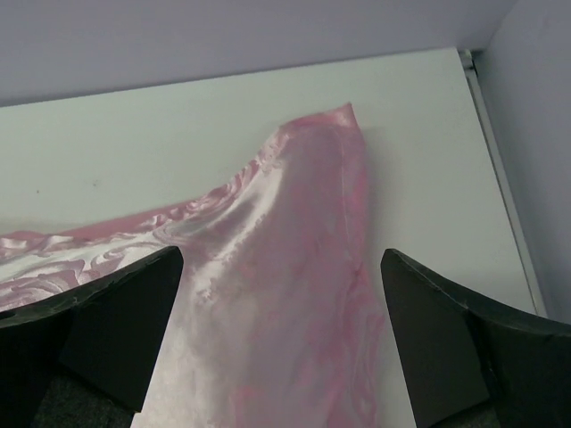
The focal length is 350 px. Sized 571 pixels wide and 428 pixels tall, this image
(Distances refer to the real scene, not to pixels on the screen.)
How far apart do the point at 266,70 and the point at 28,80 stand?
328mm

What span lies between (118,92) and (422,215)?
1.516ft

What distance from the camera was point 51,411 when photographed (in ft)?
0.243

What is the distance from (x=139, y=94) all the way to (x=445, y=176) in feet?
1.449

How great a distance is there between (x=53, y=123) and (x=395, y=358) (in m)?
0.559

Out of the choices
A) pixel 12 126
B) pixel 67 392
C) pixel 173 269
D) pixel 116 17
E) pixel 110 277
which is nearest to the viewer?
pixel 67 392

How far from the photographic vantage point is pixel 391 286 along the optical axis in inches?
5.41

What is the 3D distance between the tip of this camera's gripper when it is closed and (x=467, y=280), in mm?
333

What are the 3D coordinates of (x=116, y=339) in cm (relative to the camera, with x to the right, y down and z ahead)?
(-5.0, 3.6, 9.7)

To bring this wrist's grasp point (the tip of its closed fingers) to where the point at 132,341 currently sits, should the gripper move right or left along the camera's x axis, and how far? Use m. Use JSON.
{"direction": "left", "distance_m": 0.043}

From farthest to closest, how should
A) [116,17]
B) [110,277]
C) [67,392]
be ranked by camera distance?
1. [116,17]
2. [110,277]
3. [67,392]

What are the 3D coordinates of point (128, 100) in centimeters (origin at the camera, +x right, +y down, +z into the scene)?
(-24.1, -16.2, 50.7)

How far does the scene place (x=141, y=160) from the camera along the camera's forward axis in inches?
18.73

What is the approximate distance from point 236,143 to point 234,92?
0.268ft

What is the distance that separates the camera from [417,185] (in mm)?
441

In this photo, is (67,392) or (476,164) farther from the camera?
(476,164)

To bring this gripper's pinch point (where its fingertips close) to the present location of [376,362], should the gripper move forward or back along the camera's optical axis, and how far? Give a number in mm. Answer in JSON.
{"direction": "forward", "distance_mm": 229}

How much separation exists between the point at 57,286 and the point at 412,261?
0.430 meters

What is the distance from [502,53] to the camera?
466 millimetres

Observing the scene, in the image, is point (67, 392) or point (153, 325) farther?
point (153, 325)

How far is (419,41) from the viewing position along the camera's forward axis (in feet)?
1.543

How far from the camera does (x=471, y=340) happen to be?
7.5 cm

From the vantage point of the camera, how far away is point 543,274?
40.8 centimetres

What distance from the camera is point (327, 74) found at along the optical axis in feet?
1.633

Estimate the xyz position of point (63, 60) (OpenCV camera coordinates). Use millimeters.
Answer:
(-298, -197, 449)

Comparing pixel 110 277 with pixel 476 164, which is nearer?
pixel 110 277

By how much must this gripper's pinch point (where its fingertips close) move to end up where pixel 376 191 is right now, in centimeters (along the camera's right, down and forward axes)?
(11.0, -4.5, 29.3)
